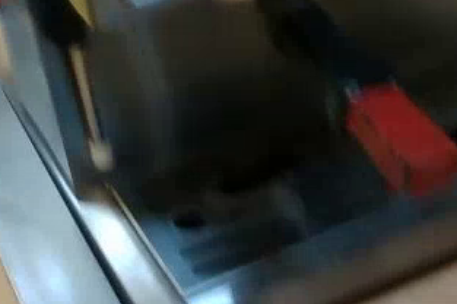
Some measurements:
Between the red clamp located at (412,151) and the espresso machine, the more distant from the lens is the espresso machine.
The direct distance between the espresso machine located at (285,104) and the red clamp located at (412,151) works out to 25.3cm.
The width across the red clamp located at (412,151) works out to 2.6cm.
